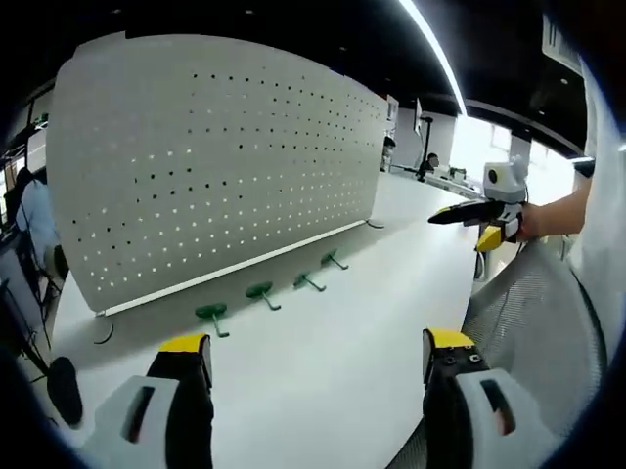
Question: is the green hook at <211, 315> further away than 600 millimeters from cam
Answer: no

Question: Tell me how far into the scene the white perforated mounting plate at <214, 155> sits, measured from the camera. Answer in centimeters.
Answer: around 24.2 centimeters

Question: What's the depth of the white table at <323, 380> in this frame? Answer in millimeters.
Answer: around 185 millimeters

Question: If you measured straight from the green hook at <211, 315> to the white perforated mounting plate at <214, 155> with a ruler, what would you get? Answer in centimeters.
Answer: around 21.5 centimeters

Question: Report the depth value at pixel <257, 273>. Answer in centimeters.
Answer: around 34.4 centimeters

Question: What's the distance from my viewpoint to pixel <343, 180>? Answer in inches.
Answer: around 18.2 inches

